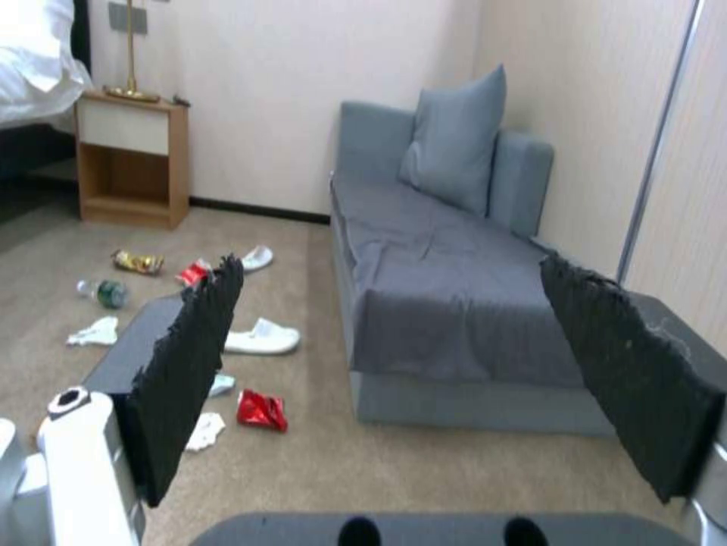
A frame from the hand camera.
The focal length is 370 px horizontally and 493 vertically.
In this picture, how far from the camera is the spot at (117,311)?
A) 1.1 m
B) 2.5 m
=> A
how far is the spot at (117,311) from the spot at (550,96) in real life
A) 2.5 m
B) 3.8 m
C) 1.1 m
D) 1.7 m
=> D
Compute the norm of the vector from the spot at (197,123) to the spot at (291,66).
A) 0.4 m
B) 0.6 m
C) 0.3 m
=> B
